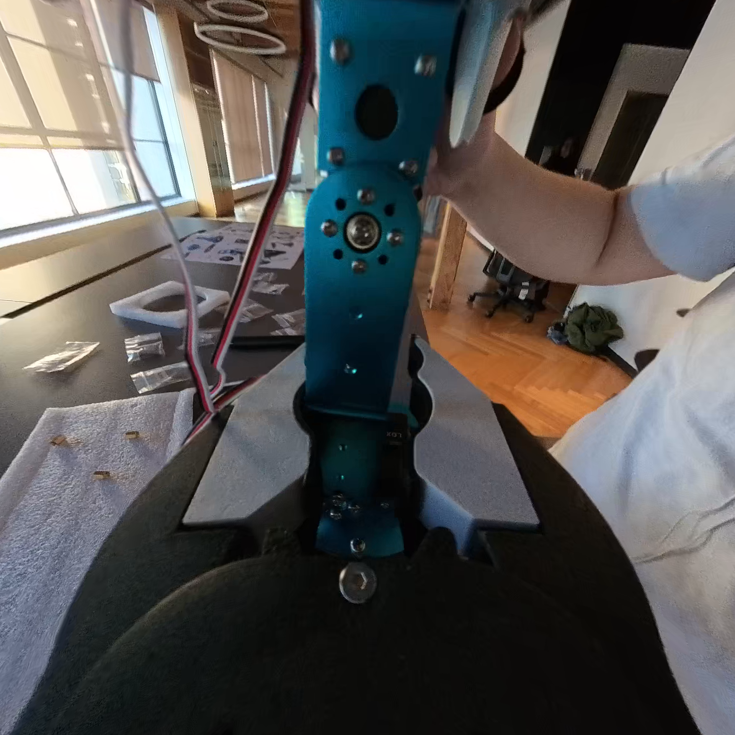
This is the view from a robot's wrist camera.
Operator: The spot at (x=580, y=3) is it farther from camera than the white foam sheet near (x=79, y=497)?
A. No B. Yes
Robot: B
Operator: The spot at (x=678, y=623) is it farther from camera than the dark table near (x=59, y=318)?
A. No B. Yes
Robot: A
Operator: The spot at (x=592, y=314) is it farther from camera than the spot at (x=434, y=355)?
A. Yes B. No
Robot: A
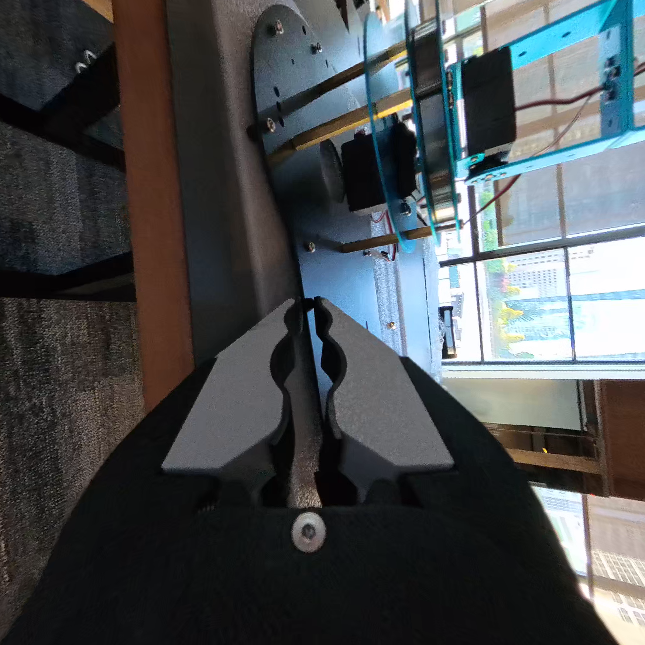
Operator: The black servo near (x=489, y=101) is it farther from camera than the spot at (x=435, y=458)?
A. No B. Yes
Robot: B
Operator: The spot at (x=35, y=364) is it farther from camera than the spot at (x=213, y=257)?
A. No B. Yes
Robot: B
Operator: The spot at (x=387, y=415) is it farther from camera than the spot at (x=175, y=379)?
A. Yes B. No
Robot: B
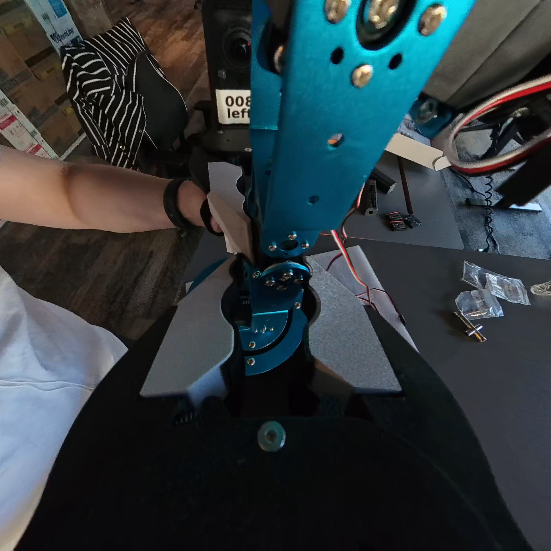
Operator: The round-plated joint near (x=283, y=277) is it farther from camera than the spot at (x=532, y=229)?
A. Yes B. No
Robot: B
Operator: The spot at (x=51, y=135) is it farther from camera than the spot at (x=501, y=403)?
A. No B. Yes
Robot: B
Operator: The spot at (x=479, y=249) is it farther from camera than the spot at (x=527, y=282)?
A. No B. Yes
Robot: B
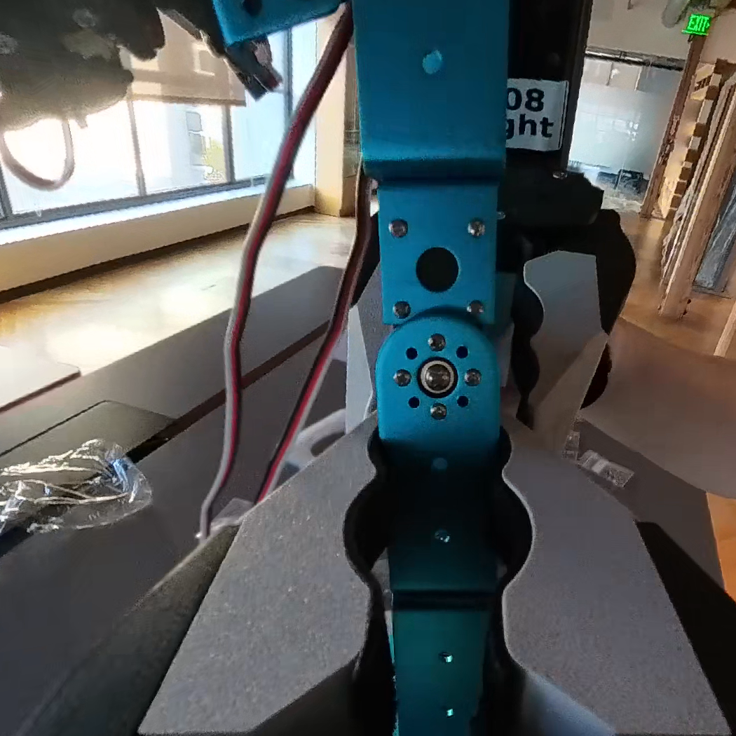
Operator: The spot at (x=432, y=373) is it farther from camera than the spot at (x=38, y=402)?
A. Yes B. No
Robot: B
Operator: The spot at (x=19, y=251) is it farther from camera than the blue metal robot arm kit near (x=431, y=157)?
A. No B. Yes
Robot: B
